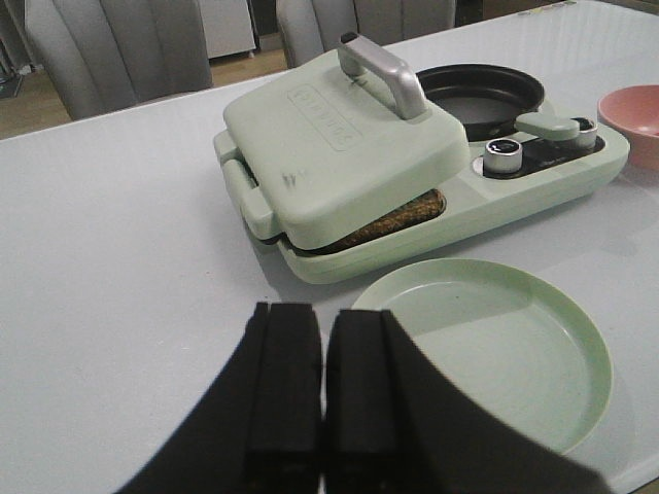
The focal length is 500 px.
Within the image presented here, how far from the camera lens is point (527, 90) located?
57.8cm

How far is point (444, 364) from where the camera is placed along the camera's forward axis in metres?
0.371

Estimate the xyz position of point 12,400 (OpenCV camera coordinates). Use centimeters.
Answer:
(-24.4, 13.6, 39.1)

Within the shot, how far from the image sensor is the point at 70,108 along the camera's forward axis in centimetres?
150.7

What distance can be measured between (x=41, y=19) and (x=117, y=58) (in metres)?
0.245

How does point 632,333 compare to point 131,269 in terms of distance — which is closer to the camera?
point 632,333

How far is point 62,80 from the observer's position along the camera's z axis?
1.457m

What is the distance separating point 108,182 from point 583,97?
646mm

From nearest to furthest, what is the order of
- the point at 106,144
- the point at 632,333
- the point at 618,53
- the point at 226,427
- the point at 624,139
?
1. the point at 226,427
2. the point at 632,333
3. the point at 624,139
4. the point at 106,144
5. the point at 618,53

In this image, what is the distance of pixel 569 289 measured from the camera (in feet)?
1.392

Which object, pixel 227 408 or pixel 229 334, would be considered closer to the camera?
pixel 227 408

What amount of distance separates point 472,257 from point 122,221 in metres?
0.386

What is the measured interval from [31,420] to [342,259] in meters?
0.260

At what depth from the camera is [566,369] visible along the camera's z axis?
14.03 inches

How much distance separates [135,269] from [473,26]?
2.668ft

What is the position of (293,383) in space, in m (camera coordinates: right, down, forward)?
(-0.006, 0.027, 0.086)

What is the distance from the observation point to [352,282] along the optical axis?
45.0 cm

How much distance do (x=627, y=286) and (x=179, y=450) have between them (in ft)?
1.451

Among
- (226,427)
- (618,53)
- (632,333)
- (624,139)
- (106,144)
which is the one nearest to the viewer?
(226,427)

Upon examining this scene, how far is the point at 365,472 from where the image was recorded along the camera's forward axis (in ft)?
0.255

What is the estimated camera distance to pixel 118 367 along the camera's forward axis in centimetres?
40.6

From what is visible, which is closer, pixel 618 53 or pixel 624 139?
pixel 624 139

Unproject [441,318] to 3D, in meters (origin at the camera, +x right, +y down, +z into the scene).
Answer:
(0.089, 0.076, 0.406)
